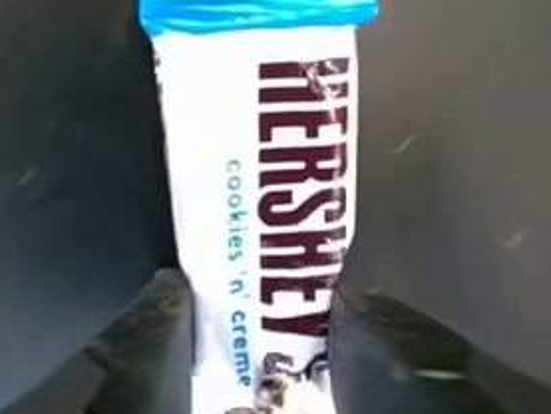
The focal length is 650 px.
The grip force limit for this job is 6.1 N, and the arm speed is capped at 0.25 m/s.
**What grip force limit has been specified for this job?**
The specified grip force limit is 6.1 N.

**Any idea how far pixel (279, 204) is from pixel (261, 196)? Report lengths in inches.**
I get 0.1 inches.

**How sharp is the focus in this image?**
Somewhat soft and blurry

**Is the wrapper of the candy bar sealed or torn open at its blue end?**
Sealed

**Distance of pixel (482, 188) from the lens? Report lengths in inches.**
4.6 inches from the camera.

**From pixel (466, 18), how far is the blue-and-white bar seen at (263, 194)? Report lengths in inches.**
Straight line: 1.8 inches.

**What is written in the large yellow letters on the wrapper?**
The large letters are dark brown rather than yellow, and they read "HERSHEY'S".

